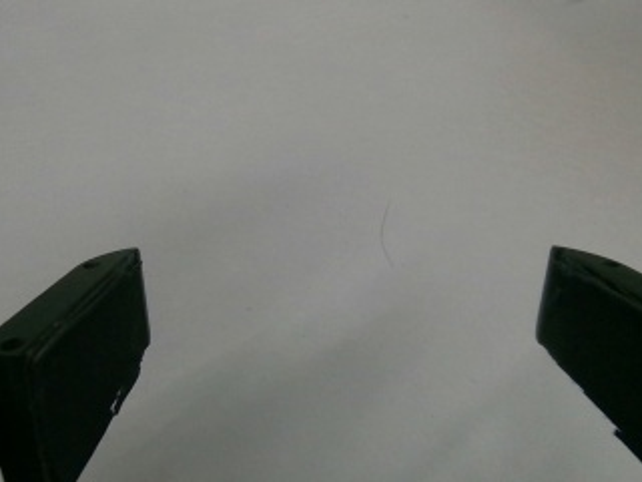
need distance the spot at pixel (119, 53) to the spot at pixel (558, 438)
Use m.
0.247
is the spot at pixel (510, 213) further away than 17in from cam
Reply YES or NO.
NO
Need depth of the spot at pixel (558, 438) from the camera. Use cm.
12.8
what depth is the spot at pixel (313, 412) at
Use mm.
125
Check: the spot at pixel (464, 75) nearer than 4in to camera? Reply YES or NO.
NO
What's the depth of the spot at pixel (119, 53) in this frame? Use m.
0.217
